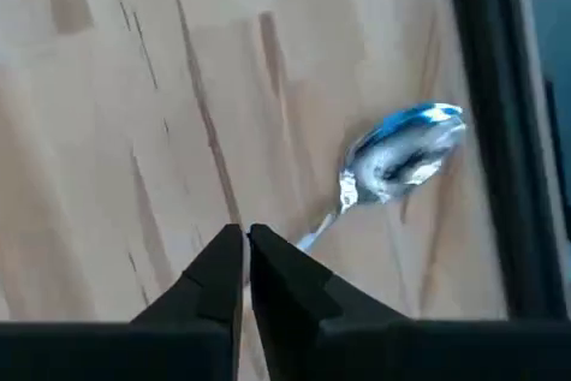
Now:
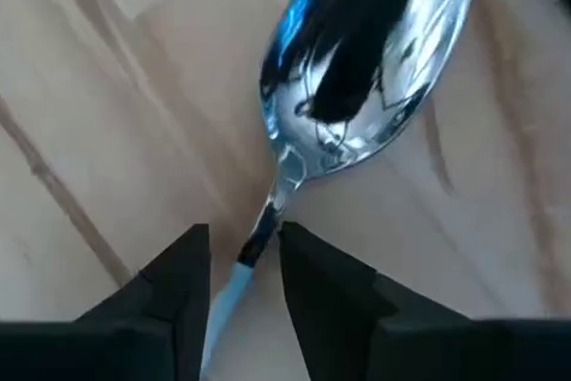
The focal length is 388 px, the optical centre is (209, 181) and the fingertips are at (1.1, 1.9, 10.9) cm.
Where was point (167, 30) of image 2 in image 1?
[311, 97]
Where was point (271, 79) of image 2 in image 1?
[362, 152]
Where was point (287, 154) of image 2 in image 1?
[354, 190]
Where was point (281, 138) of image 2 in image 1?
[352, 179]
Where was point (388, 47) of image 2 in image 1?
[418, 157]
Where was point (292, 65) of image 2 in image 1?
[375, 145]
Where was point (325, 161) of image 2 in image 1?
[370, 200]
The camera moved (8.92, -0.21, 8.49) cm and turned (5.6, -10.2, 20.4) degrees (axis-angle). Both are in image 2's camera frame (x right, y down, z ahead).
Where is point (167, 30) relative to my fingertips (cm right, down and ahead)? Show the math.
In image 1: (311, 97)
Lens distortion: small
With the camera's turn undone = (311, 97) rotated by (-5.6, 10.2, -20.4) degrees = (353, 88)
Parallax in x = 353 - 167 = 186 px
Pixels from centre = 353 - 209 = 144 px
Depth = (focal length * move right - pixels from centre * move ahead) / parallax = (388 * 8.92 - 144 * 8.49) / 186 = (3460.96 - 1222.56) / 186 = 2238.4 / 186 = 12.0 cm
Right of the camera = (x - centre x) * depth / focal length = (167 - 209) * 12.0 / 388 = -1.3 cm
Down from the camera = (y - centre y) * depth / focal length = (30 - 181) * 12.0 / 388 = -4.7 cm
Offset = (right, down, depth) - fingertips = (-1.3, -4.7, 12.0) - (1.1, 1.9, 10.9) = (-2.4, -6.6, 1.1) cm
Would closing now pinch that exact spot? no
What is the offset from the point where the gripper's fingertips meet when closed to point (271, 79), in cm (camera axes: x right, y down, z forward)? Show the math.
In image 1: (362, 152)
Lens distortion: small
With the camera's turn undone = (362, 152) rotated by (-5.6, 10.2, -20.4) degrees = (430, 120)
Parallax in x = 430 - 271 = 159 px
Pixels from centre = 430 - 209 = 221 px
Depth = (focal length * move right - pixels from centre * move ahead) / parallax = (388 * 8.92 - 221 * 8.49) / 159 = (3460.96 - 1876.29) / 159 = 1584.67 / 159 = 10.0 cm
Right of the camera = (x - centre x) * depth / focal length = (271 - 209) * 10.0 / 388 = 1.6 cm
Down from the camera = (y - centre y) * depth / focal length = (79 - 181) * 10.0 / 388 = -2.6 cm
Offset = (right, down, depth) - fingertips = (1.6, -2.6, 10.0) - (1.1, 1.9, 10.9) = (0.5, -4.5, -0.9) cm
Would closing now pinch that exact spot? no
